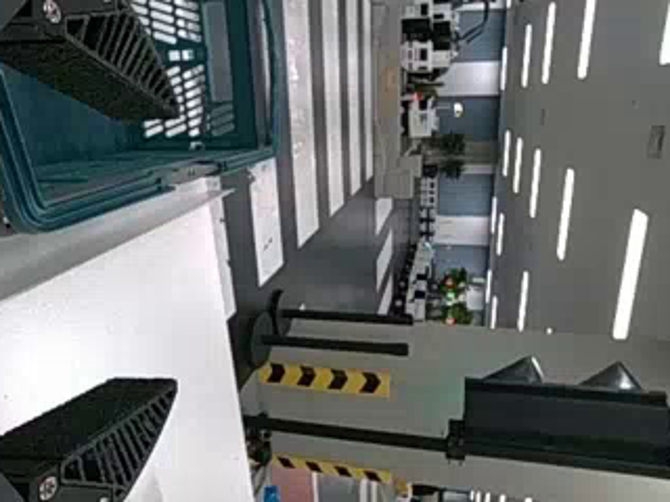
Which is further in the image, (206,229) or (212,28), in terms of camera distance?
(206,229)

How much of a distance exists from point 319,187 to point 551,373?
2.244 metres

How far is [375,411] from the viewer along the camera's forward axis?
2604 millimetres

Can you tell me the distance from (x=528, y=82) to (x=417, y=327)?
7.948m

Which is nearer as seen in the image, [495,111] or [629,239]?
[629,239]

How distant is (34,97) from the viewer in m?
0.370

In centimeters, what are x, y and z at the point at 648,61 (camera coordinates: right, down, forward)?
(261.9, -158.9, 368.3)

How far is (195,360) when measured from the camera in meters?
0.618

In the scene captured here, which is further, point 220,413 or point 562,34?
point 562,34

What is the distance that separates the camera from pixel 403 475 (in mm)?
2673

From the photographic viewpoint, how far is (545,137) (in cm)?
745.2

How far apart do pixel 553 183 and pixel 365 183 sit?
10.150ft

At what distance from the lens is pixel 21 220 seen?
0.611 ft

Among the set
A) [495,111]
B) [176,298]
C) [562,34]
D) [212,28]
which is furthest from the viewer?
[495,111]

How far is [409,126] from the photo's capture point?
8.767 metres

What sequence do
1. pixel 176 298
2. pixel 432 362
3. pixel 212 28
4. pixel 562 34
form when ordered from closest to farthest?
pixel 212 28 < pixel 176 298 < pixel 432 362 < pixel 562 34

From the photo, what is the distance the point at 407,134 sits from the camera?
9.026 meters

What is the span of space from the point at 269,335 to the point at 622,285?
127.27 inches

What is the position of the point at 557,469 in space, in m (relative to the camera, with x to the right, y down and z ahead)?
(1.213, 1.193, 2.423)

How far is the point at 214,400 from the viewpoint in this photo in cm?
67.3

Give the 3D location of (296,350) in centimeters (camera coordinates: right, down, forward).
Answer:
(-23.8, 61.8, 282.9)

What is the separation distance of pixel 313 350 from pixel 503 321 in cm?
887.6

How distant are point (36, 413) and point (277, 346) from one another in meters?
2.544
